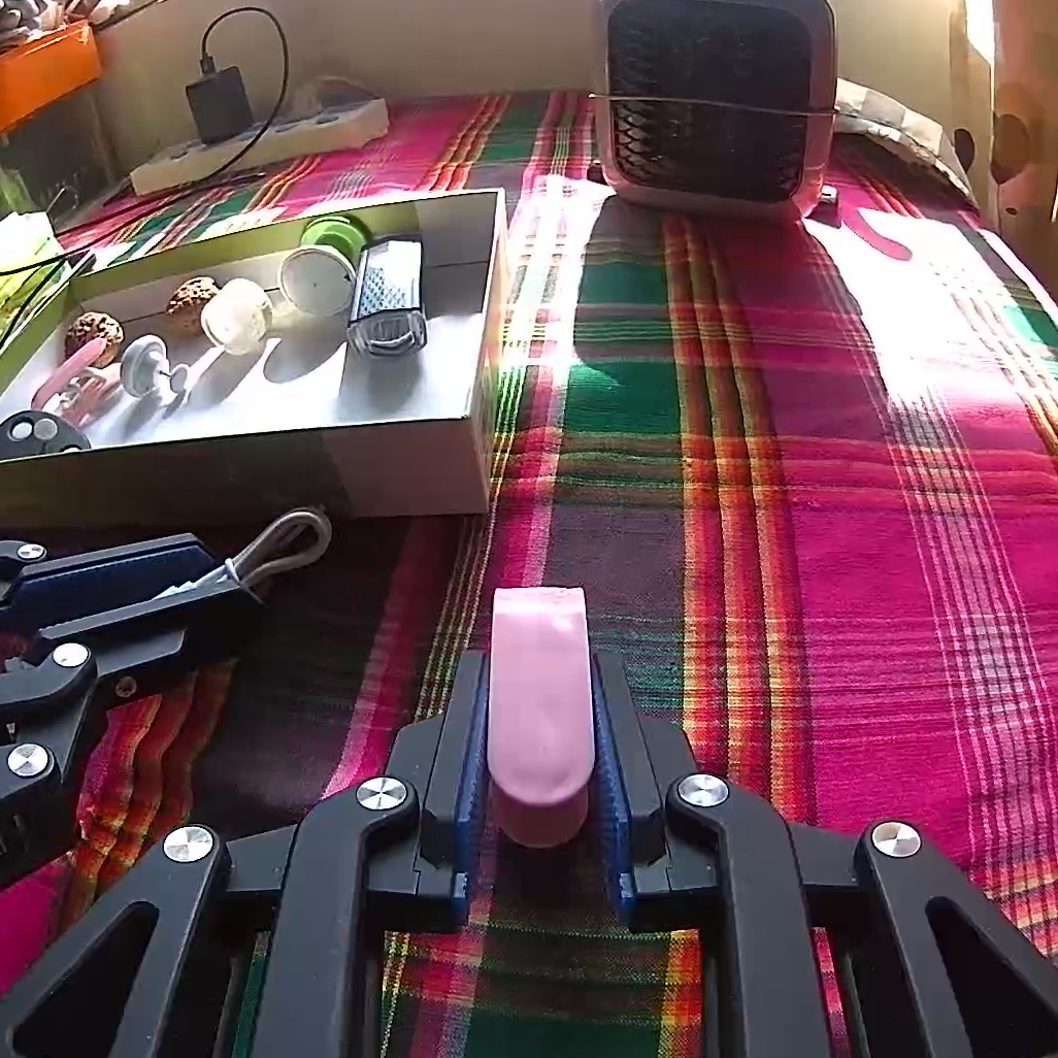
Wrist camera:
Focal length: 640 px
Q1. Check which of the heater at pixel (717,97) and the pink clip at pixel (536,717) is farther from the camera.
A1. The heater

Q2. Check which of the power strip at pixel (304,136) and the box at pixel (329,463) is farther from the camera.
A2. The power strip

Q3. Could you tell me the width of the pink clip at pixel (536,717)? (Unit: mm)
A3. Roughly 18 millimetres

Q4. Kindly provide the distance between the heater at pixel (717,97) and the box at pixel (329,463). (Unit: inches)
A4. Roughly 9.3 inches

